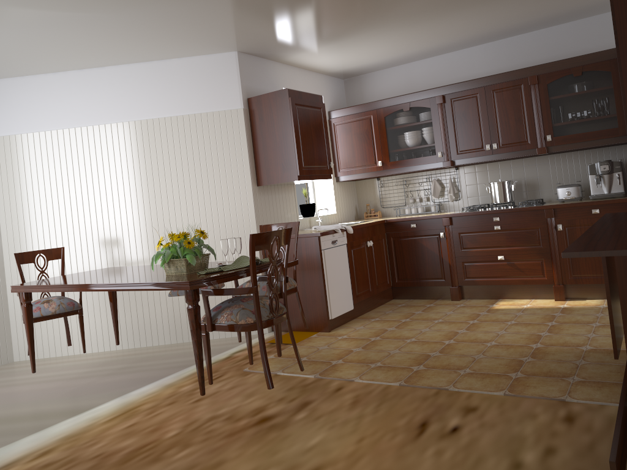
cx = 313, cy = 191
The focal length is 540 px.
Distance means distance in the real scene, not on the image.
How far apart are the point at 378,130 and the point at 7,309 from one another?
3.80 metres

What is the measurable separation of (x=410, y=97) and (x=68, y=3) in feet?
10.5

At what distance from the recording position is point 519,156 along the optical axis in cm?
484

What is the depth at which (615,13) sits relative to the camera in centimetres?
246

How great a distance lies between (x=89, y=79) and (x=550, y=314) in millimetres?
4272

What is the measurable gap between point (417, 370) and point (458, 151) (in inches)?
99.6

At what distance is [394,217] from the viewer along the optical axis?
5619 millimetres

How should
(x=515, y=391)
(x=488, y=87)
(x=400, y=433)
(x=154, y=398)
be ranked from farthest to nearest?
(x=488, y=87) > (x=154, y=398) > (x=515, y=391) > (x=400, y=433)

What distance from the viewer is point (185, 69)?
15.4 ft

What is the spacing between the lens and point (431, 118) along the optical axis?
17.3 ft

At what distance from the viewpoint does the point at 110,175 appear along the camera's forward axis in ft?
15.4

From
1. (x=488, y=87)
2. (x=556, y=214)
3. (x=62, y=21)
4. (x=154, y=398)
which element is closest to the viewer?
(x=154, y=398)

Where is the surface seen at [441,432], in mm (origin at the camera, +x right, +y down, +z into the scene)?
(560, 1051, 2363)

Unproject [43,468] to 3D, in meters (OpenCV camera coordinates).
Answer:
(-1.23, 1.26, 2.46)

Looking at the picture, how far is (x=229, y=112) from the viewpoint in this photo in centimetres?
468

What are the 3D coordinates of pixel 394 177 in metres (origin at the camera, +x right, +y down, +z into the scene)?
(0.89, -0.16, 5.99)

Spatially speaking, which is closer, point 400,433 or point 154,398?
point 400,433

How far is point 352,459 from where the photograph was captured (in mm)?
2212

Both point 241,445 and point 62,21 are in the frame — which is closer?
point 241,445

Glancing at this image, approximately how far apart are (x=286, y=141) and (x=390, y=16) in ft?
4.25

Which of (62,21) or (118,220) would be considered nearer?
(62,21)

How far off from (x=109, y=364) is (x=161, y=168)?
164 centimetres

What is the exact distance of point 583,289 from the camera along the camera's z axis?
14.8 ft
